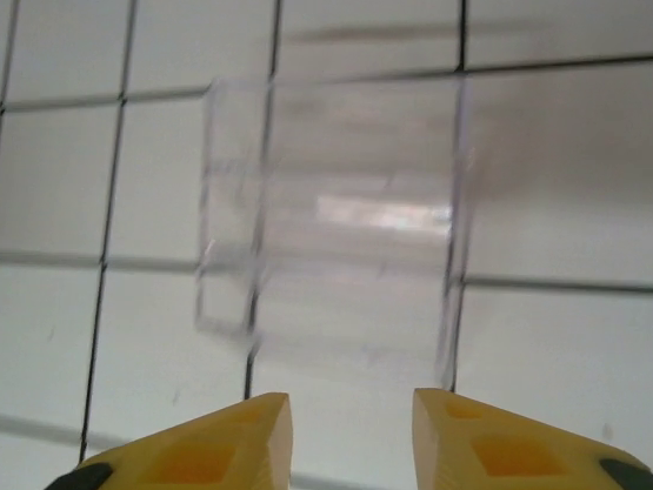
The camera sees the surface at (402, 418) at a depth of 21.0 cm.
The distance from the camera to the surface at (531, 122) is 20.6 cm.
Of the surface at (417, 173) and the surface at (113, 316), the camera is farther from the surface at (113, 316).
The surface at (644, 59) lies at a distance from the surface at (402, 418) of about 19.0 cm.
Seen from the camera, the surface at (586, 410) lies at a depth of 18.6 cm.
